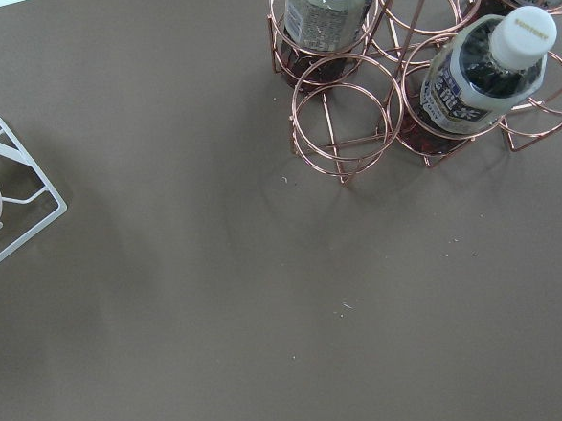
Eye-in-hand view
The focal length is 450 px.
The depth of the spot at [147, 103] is 0.472 meters.
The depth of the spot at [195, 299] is 0.447 meters.
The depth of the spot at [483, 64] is 0.271 meters.
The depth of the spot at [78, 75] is 0.478 meters.
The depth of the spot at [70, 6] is 0.488 meters.
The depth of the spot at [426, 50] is 0.465 meters.
